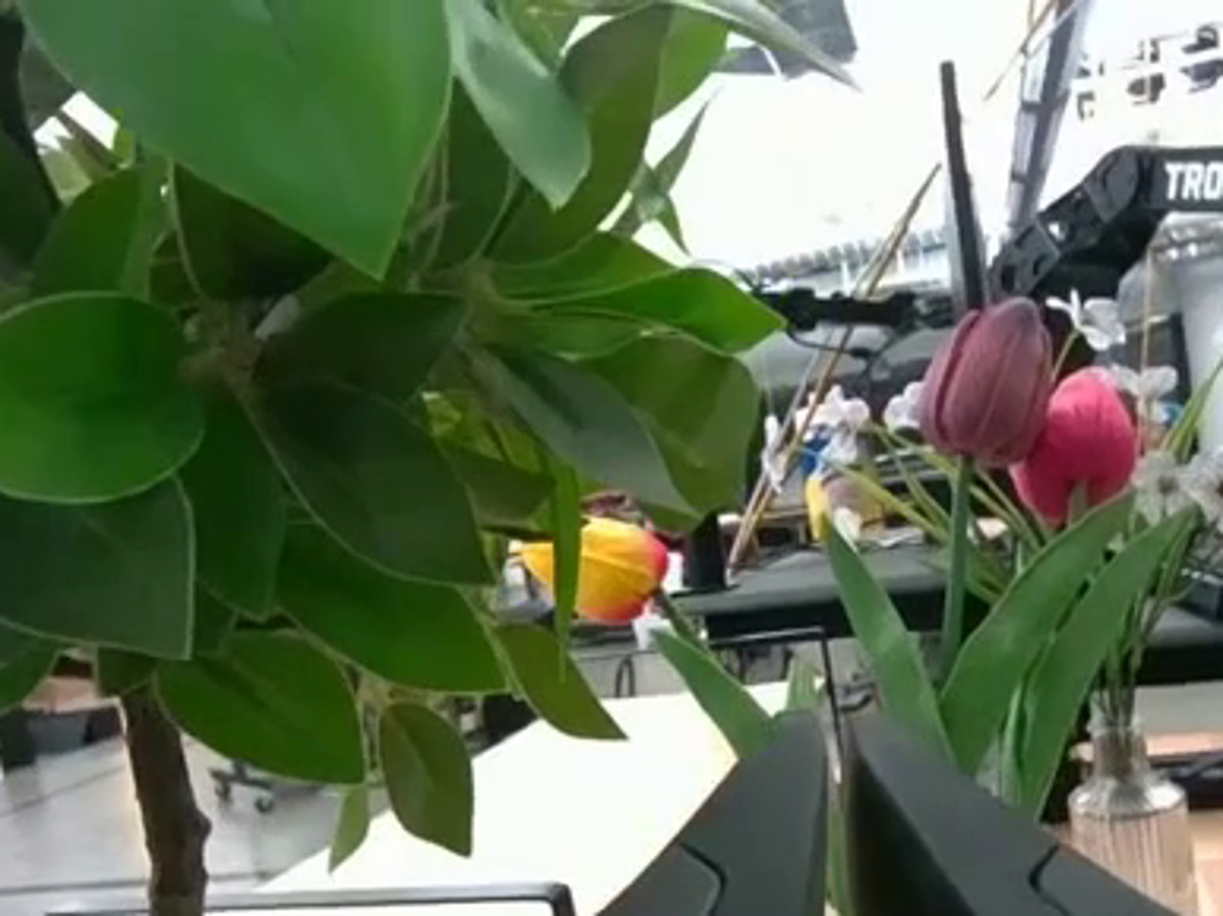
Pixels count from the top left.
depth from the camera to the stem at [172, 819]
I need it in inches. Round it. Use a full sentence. Along the camera's viewing axis, the stem at [172, 819] is 7 inches out.
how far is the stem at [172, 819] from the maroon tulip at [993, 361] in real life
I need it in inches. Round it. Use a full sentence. The distance from the maroon tulip at [993, 361] to the stem at [172, 819] is 9 inches.
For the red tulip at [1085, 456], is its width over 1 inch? yes
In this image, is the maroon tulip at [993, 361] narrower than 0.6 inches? no
